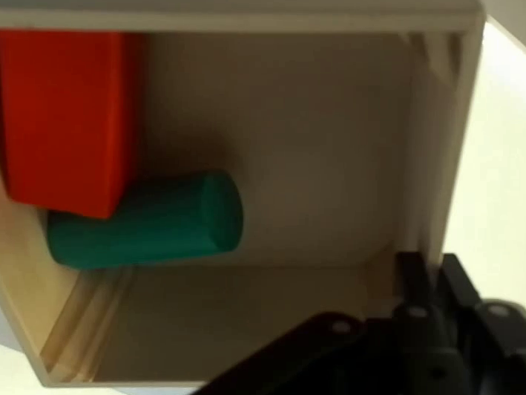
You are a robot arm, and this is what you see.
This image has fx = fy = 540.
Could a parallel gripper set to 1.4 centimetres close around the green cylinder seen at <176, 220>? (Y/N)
N

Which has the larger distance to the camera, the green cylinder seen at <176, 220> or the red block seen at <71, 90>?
the green cylinder

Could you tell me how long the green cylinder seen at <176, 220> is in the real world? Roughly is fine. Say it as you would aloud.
seven centimetres

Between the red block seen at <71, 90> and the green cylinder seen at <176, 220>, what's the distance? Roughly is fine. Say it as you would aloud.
five centimetres

